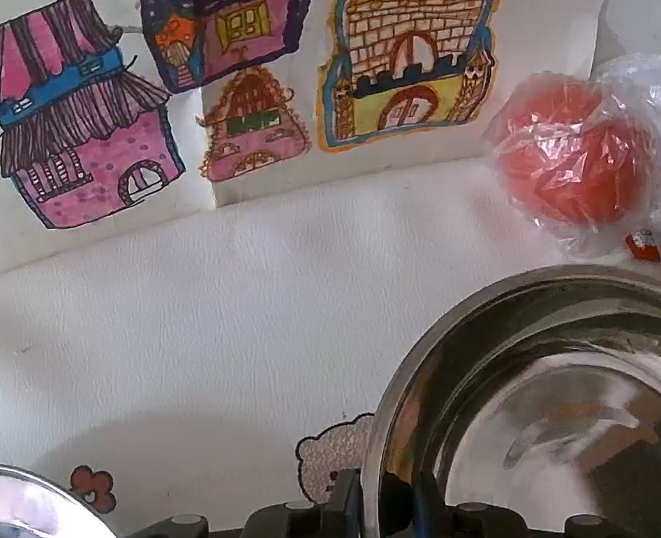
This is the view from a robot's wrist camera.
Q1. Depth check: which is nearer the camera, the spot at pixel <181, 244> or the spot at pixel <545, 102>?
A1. The spot at pixel <545, 102> is in front.

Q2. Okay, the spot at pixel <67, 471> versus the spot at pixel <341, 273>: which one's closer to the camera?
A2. The closer one is the spot at pixel <67, 471>.

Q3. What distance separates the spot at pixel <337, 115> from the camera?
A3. 23.2 centimetres.

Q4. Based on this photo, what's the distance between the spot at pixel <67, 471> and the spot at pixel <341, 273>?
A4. 14.4 centimetres

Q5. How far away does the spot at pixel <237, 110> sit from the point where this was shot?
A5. The depth is 21.6 centimetres.

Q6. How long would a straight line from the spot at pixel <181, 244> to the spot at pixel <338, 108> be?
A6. 9.5 centimetres or so.

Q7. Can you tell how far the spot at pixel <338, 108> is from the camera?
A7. Approximately 23.0 centimetres.

